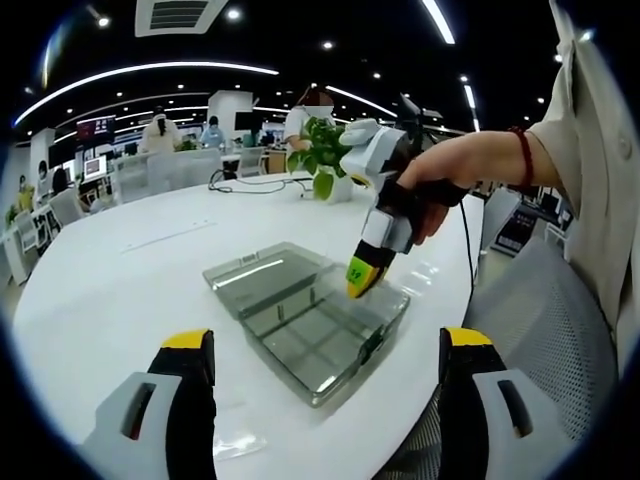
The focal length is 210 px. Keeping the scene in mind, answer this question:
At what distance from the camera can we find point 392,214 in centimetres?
18.5

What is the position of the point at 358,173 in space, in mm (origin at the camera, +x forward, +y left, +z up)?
(217, -36, 70)

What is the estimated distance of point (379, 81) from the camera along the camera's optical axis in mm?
3824

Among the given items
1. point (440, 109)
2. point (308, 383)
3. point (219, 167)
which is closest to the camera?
point (308, 383)

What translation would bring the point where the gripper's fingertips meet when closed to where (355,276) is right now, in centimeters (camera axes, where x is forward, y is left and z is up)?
(9.3, -2.7, 2.1)

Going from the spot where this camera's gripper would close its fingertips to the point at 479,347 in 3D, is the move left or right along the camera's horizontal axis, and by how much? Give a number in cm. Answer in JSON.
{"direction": "right", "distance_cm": 7.1}

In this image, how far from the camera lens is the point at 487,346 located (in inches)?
2.76

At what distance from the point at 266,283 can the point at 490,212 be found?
1.619 m

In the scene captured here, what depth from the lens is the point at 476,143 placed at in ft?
0.469

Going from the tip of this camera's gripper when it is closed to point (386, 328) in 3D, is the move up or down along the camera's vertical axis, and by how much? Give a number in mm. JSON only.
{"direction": "down", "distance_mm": 31}

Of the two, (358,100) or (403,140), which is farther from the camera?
(358,100)

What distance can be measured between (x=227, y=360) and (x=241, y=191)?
0.770m

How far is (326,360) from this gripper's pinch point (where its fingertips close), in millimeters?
108

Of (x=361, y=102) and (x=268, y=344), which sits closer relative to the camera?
(x=268, y=344)

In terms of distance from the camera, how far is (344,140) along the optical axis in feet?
0.702

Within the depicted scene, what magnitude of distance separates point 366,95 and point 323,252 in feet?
18.987

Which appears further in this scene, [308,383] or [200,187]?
[200,187]

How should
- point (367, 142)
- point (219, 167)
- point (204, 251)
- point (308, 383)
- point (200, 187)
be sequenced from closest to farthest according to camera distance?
point (308, 383), point (367, 142), point (204, 251), point (200, 187), point (219, 167)

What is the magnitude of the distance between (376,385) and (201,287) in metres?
0.275

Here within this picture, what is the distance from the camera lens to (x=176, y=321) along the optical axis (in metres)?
0.210

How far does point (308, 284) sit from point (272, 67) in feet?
16.251

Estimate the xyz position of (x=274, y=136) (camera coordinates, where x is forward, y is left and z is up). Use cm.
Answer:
(510.0, 135.6, 275.8)

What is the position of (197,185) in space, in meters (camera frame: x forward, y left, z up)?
(0.970, 0.691, 0.290)

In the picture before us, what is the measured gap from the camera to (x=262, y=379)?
16.8 cm

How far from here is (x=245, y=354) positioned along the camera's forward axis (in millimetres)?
192

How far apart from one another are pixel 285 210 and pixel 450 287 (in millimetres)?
497

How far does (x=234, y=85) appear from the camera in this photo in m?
3.997
